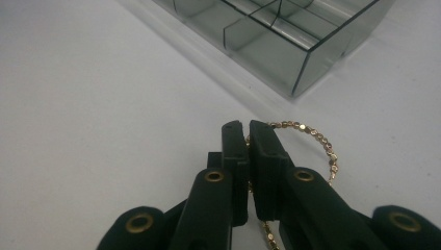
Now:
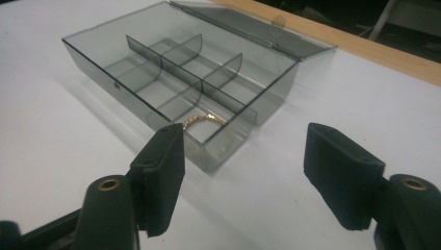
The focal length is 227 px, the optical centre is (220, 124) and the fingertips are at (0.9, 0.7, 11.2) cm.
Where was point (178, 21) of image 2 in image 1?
out of view
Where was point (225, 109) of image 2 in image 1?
[306, 34]
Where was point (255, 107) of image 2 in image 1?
[351, 29]
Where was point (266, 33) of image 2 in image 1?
out of view
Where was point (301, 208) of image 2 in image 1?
[399, 145]
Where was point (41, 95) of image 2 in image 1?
[98, 11]
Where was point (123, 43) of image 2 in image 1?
out of view
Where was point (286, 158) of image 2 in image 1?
[378, 93]
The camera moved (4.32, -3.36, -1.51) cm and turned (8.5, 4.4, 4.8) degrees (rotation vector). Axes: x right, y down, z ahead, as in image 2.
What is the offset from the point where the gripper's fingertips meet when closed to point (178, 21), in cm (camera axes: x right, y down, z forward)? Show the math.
In image 1: out of view, so can't triangulate
Depth ≈ 27.4 cm
Right of the camera ≈ -5.1 cm
Down from the camera ≈ -12.6 cm
From the fingertips = (right, down, depth) - fingertips = (-5.1, -12.6, 27.4) - (0.9, 0.7, 11.2) = (-6.0, -13.3, 16.2) cm
Between the fingers? no
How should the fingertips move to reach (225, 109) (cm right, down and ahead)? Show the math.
In image 1: (306, 34)
Lens distortion: small
Without the rotation = (306, 34) rotated by (-8.5, -4.4, -4.8) degrees = (277, 67)
Parallax in x = 277 - 225 = 52 px
Pixels from centre = 277 - 220 = 57 px
Depth = (focal length × move right - pixels from centre × move ahead) / parallax = (227 × 4.32 - 57 × (-1.51)) / 52 = (980.64 - (-86.07)) / 52 = 1066.71 / 52 = 20.5 cm
Right of the camera = (x - centre x) × depth / focal length = (225 - 220) × 20.5 / 227 = 0.5 cm
Down from the camera = (y - centre y) × depth / focal length = (109 - 124) × 20.5 / 227 = -1.4 cm
From the fingertips = (right, down, depth) - fingertips = (0.5, -1.4, 20.5) - (0.9, 0.7, 11.2) = (-0.4, -2.1, 9.3) cm
Between the fingers? no
